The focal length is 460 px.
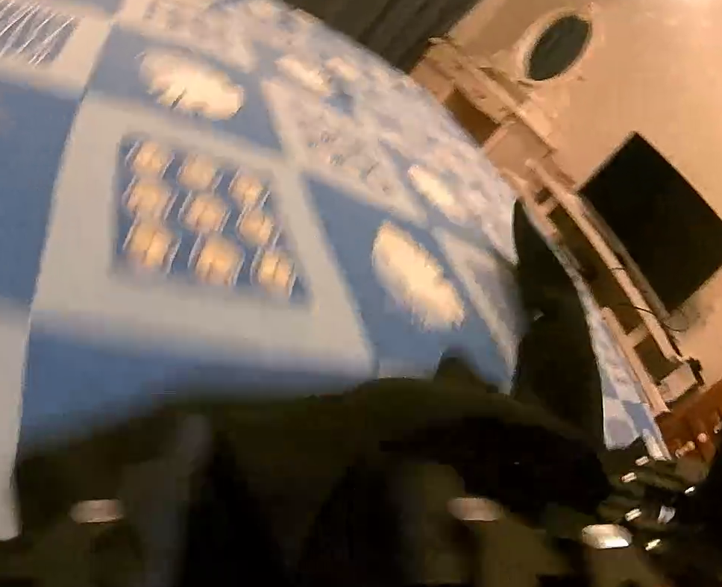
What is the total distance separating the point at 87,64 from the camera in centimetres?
30.0

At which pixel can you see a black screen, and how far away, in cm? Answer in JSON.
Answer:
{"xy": [656, 225], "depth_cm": 168.9}

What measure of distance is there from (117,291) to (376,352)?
0.161 metres

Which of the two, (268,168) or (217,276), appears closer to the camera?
(217,276)

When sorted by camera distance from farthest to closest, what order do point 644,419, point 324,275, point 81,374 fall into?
point 644,419 → point 324,275 → point 81,374

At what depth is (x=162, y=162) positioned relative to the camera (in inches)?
10.62

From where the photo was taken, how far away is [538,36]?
2.613 meters

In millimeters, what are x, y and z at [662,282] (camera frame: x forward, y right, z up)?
(1616, 1282, 55)

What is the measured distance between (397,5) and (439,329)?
3185mm

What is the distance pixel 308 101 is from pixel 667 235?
5.777ft

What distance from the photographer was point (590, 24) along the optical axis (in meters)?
2.292

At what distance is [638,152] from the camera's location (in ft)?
5.981

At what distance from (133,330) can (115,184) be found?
0.342 feet

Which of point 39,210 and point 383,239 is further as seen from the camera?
point 383,239

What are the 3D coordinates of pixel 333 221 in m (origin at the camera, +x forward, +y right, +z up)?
(0.367, -0.021, 0.058)

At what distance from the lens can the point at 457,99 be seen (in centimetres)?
264.3

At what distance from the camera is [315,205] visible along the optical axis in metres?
0.365

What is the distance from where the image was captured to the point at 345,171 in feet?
1.533
